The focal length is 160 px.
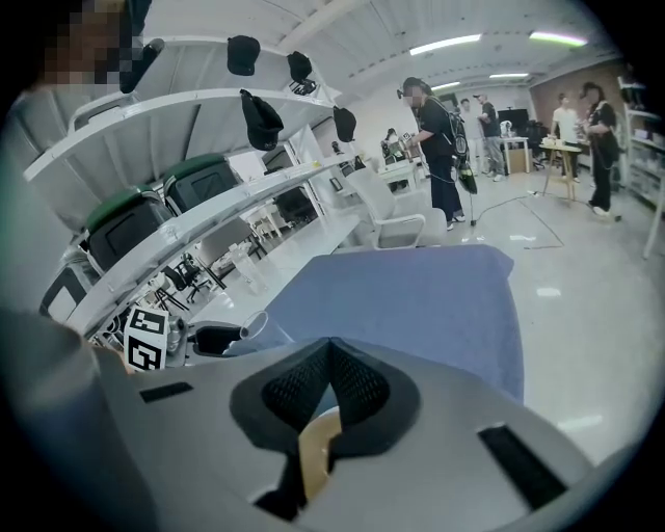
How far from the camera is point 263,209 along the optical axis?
3.079 m

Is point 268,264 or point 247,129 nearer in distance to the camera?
point 247,129

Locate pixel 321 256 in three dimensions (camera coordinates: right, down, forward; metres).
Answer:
(-0.058, -0.028, 0.645)

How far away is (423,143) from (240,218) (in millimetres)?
1754

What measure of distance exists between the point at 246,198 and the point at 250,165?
134.88 inches

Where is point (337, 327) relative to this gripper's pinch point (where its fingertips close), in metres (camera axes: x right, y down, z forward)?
(0.011, 0.088, 0.217)

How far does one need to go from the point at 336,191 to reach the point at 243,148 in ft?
3.160

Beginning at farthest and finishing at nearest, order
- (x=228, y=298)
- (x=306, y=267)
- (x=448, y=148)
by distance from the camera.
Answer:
1. (x=448, y=148)
2. (x=228, y=298)
3. (x=306, y=267)

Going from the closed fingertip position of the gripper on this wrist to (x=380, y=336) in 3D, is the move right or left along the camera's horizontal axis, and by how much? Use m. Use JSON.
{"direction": "right", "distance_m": 0.090}

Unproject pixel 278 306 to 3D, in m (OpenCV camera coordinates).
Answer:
(-0.181, 0.139, 0.476)

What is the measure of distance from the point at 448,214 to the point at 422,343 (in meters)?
1.749

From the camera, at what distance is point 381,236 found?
103.1 centimetres

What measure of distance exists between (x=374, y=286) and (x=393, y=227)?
0.739m

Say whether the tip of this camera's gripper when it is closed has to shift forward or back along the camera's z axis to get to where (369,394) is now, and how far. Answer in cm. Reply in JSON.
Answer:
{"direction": "back", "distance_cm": 4.6}

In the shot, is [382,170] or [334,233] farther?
[382,170]

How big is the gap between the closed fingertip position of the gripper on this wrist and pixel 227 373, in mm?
69

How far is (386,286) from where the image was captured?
362 mm

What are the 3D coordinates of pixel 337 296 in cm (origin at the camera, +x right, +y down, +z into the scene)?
(0.4, 8.9, 40.6)

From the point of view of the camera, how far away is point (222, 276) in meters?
1.049

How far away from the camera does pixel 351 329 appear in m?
0.304

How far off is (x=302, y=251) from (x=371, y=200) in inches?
21.22

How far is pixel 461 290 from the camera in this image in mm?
256

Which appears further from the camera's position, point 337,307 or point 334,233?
point 334,233

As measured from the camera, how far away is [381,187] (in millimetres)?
1111

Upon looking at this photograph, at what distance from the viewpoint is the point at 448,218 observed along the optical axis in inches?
57.53

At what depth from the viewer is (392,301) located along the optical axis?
318 mm

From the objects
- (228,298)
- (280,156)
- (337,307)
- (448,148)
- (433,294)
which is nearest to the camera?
(433,294)
